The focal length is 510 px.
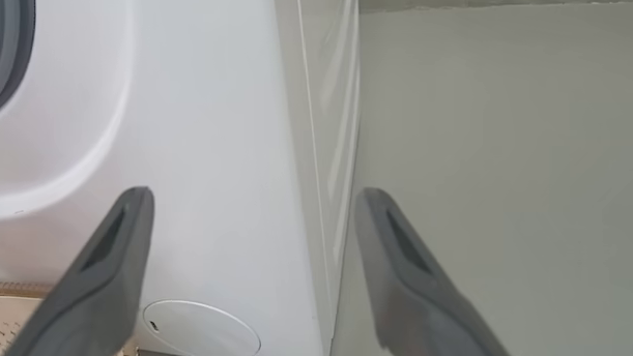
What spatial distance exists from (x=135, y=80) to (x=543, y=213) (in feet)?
1.585

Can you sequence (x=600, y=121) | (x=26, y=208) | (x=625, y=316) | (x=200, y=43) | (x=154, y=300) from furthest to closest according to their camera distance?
(x=600, y=121) → (x=625, y=316) → (x=154, y=300) → (x=26, y=208) → (x=200, y=43)

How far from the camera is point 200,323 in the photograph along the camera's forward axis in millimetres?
414

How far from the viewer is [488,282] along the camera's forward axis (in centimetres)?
53.3

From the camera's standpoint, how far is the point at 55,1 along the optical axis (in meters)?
0.237

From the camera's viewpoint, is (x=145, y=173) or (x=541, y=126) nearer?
(x=145, y=173)

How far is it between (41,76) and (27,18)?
0.125ft

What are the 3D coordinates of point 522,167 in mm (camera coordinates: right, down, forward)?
(239, -14, 642)

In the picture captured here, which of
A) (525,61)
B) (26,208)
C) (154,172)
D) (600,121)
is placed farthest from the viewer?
(525,61)

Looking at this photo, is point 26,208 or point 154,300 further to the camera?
point 154,300

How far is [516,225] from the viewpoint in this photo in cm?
58.1

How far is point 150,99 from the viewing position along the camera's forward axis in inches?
10.00

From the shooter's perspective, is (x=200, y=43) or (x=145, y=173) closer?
(x=200, y=43)

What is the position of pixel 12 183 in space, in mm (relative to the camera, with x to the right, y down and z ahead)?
(-222, 6, 347)

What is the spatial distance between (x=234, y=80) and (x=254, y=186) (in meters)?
0.073

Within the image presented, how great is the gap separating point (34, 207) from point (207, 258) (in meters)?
0.130

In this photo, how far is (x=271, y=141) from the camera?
262 mm

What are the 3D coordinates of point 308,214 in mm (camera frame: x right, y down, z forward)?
(-6, 23, 315)

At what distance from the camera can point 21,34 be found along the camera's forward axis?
0.256 meters

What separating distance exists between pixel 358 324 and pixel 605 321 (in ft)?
0.696

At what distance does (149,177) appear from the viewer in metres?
0.297

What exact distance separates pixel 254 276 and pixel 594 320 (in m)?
0.323

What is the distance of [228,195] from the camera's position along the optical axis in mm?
298
